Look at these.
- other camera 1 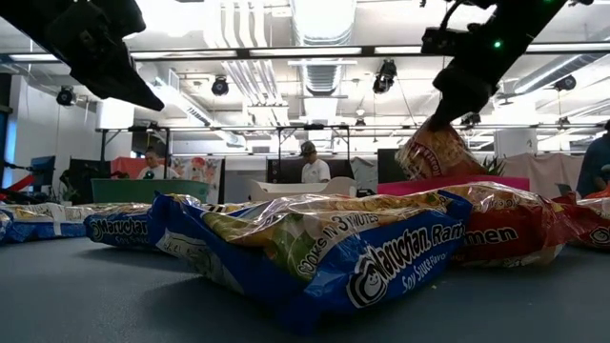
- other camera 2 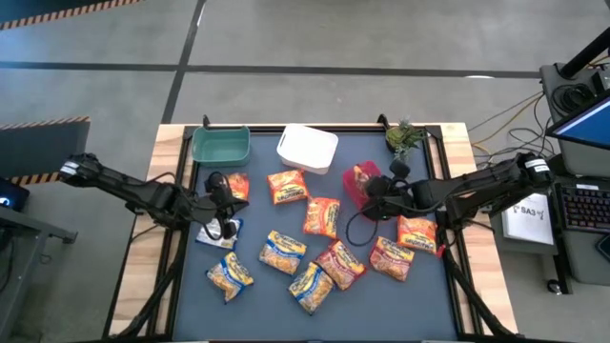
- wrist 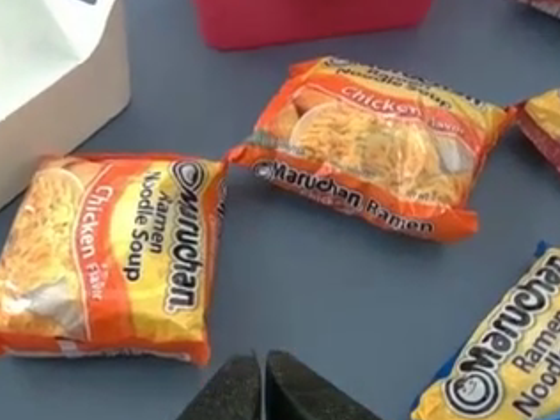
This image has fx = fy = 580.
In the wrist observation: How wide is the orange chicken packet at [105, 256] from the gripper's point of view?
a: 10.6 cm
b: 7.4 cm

a: 10.6 cm

